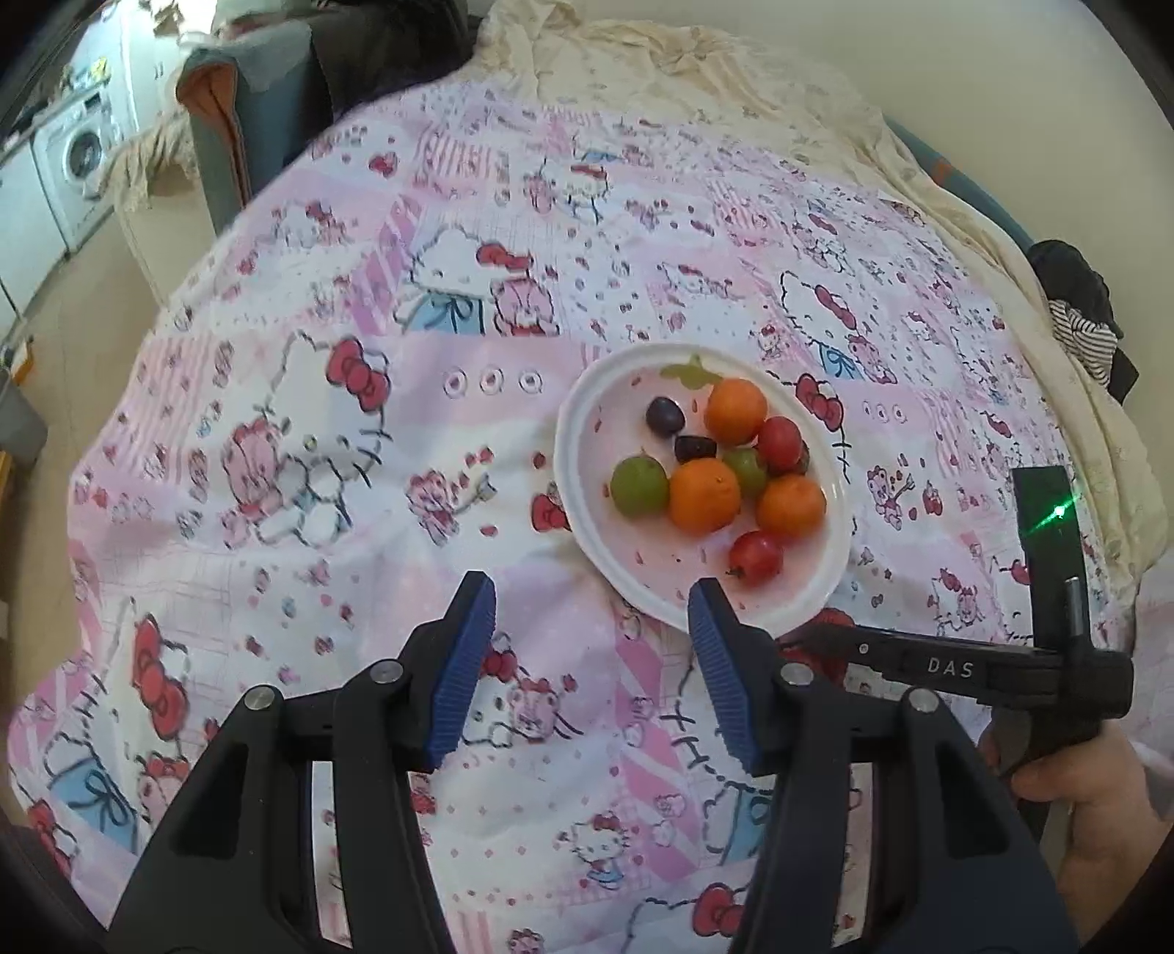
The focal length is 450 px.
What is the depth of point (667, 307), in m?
0.327
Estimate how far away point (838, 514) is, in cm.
26.8
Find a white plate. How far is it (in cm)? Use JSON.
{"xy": [580, 484], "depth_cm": 24.4}
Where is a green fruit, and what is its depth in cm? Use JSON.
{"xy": [640, 486], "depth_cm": 24.2}
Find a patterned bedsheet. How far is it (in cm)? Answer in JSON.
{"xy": [294, 456], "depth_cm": 20.5}
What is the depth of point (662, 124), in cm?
61.3
